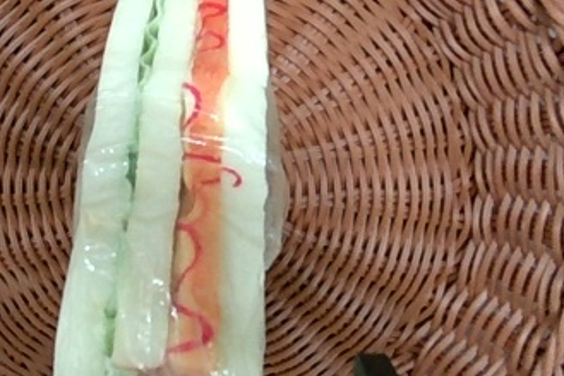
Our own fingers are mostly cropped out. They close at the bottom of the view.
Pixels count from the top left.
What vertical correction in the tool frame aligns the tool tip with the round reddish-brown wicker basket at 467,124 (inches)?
up: 1.8in

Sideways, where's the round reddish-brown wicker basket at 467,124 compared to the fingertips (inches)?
right: 4.3in

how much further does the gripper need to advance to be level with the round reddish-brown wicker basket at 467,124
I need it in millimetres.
approx. 99mm

